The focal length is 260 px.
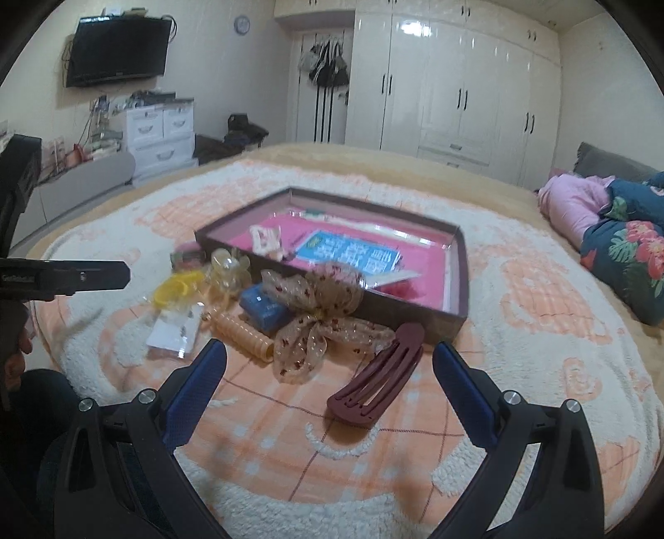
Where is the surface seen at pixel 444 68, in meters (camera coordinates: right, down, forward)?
(1.174, -2.088, 1.759)

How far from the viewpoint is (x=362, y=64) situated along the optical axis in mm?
2011

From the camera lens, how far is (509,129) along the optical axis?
1.840 m

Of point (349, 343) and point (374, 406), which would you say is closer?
point (374, 406)

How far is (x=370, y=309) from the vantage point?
0.709 feet

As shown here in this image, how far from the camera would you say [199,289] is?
0.228m

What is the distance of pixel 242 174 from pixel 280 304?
58.1 centimetres

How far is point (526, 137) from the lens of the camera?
179.8 cm

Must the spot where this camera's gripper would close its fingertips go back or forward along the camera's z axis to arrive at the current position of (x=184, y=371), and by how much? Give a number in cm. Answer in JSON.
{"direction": "back", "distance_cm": 5.3}

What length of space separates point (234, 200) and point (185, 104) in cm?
144.0

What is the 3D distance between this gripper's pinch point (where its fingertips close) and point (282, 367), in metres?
0.060

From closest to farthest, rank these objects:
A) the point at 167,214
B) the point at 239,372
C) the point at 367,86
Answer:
the point at 239,372 → the point at 167,214 → the point at 367,86

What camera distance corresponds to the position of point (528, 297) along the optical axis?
27.1 centimetres

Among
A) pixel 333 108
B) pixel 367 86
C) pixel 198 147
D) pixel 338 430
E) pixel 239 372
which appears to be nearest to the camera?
pixel 338 430

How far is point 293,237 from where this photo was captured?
0.355m

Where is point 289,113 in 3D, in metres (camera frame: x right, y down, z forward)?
(-0.556, -2.214, 3.018)

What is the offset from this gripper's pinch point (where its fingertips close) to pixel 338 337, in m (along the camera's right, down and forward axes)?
(0.005, 0.011, 0.055)

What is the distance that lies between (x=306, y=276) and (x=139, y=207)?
47.3 cm

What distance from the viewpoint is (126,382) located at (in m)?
0.137

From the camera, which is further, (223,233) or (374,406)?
(223,233)

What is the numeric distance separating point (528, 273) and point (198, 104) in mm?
2461

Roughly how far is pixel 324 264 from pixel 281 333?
0.212 ft

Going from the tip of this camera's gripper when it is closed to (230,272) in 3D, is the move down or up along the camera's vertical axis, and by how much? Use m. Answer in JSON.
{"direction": "up", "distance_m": 0.037}

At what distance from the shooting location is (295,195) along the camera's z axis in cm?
44.7

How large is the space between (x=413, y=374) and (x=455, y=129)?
2.755 meters

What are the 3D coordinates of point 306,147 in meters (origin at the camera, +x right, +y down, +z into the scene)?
(-0.129, -0.715, 1.329)
